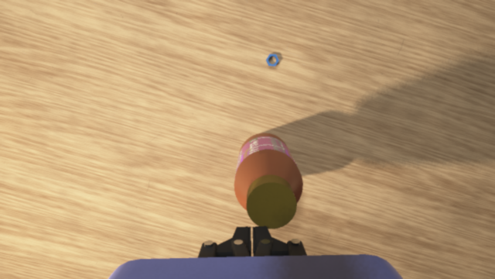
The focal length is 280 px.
left/right + up/down from the gripper's centerline to pixel (234, 5)
0.5 inches left and 6.0 inches up
What planar nudge makes the fingers point straight at the bottle at (267, 180)?
0.4 inches right and 1.2 inches up
With depth held fixed, what translation aligns the gripper with the nut at (276, 58)?
0.9 inches right and 4.3 inches up
Looking down the gripper's axis, how far ahead of the tips is the nut at (276, 58)?
3.8 inches
If the end effector travels 7 inches straight along where it's pointed, does it stop short of pixel (444, 172)? True or false?
false
How far is pixel (80, 11) from my fingertips?
9.1 inches
Is pixel (444, 172) on the gripper's right or left side?
right
